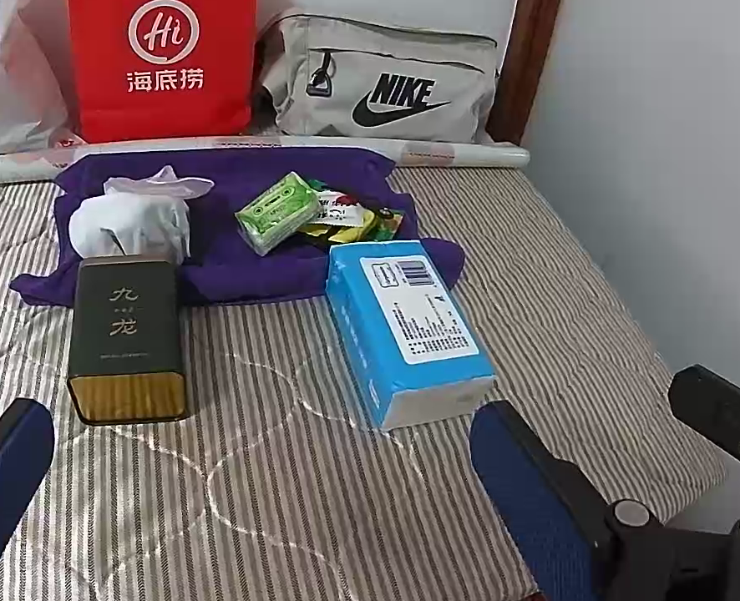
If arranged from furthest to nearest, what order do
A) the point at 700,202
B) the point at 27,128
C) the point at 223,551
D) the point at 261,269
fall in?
the point at 700,202 → the point at 27,128 → the point at 261,269 → the point at 223,551

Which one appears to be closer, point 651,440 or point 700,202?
point 651,440

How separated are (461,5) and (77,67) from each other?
613 millimetres

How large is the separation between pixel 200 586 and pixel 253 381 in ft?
0.555

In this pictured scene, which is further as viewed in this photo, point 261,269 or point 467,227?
point 467,227

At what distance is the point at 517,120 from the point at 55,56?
2.589 ft

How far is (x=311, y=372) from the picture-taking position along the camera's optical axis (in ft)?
1.374

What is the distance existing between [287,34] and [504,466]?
0.635m

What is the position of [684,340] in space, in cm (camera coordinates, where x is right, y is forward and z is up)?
(46.2, 64.4, -6.5)

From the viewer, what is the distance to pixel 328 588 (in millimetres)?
296

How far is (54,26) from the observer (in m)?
0.504

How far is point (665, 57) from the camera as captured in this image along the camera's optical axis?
0.586 meters

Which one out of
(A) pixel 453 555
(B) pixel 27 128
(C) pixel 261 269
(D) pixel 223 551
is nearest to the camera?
(D) pixel 223 551

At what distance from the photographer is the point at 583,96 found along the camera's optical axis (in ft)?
2.485

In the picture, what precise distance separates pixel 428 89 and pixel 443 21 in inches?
8.13

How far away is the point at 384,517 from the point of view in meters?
0.343

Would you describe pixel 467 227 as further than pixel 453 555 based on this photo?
Yes

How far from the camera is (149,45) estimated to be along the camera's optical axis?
0.513 m

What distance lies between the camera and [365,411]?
402 mm

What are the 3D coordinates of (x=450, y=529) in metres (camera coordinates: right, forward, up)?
(0.065, 0.346, -0.166)

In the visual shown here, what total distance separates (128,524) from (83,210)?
257 mm

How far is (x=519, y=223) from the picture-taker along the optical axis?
663 mm

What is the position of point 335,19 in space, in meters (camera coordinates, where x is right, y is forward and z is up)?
(-0.032, 0.600, 0.365)
